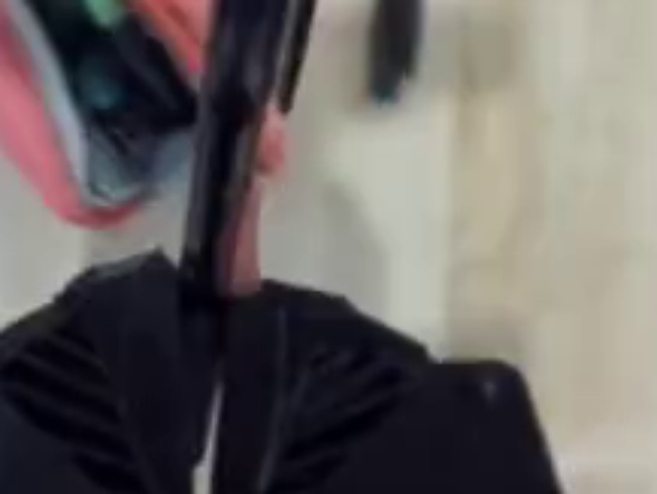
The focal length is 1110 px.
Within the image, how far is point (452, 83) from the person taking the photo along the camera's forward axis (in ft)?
1.34

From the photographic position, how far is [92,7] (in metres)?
0.35

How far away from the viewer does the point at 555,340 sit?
442 mm

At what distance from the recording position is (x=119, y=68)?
0.36 meters

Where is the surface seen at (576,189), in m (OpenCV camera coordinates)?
(0.091, -0.022, 0.427)

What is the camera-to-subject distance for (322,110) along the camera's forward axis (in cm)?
40.5

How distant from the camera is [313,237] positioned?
1.370ft

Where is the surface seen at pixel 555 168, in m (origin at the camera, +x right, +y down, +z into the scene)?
(0.083, -0.029, 0.423)

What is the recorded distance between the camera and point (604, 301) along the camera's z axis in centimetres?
44.1

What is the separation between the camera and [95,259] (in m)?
0.41

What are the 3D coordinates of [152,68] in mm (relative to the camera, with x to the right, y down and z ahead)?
(-58, -58, 357)

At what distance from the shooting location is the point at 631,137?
424 mm
